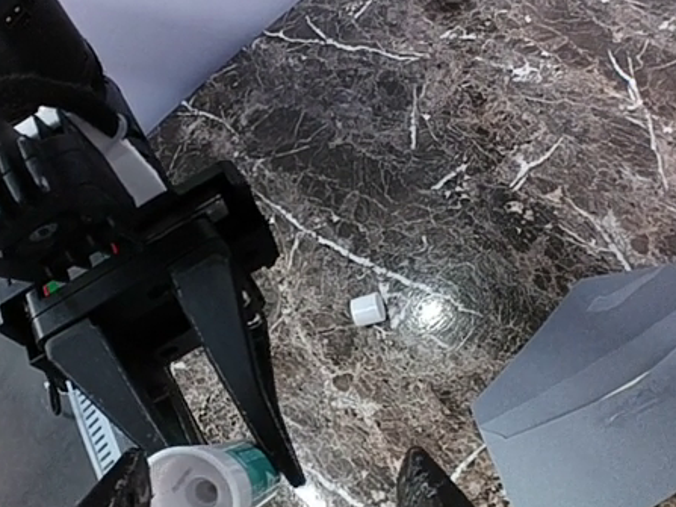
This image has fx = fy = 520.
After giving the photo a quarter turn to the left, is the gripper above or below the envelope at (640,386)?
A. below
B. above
A. below
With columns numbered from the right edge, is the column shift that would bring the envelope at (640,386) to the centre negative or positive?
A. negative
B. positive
B. positive
